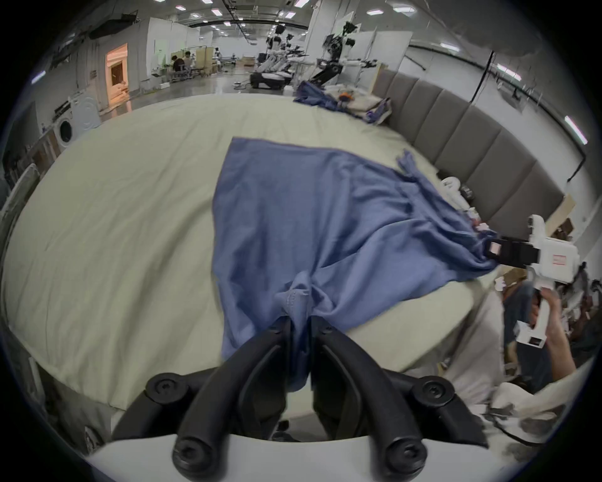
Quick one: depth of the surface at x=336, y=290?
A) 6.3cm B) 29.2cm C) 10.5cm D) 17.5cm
D) 17.5cm
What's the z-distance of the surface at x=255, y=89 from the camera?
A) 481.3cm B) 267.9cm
B) 267.9cm
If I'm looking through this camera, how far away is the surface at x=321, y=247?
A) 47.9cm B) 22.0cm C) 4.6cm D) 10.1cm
B) 22.0cm
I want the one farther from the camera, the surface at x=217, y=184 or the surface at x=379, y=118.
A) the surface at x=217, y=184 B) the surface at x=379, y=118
B) the surface at x=379, y=118
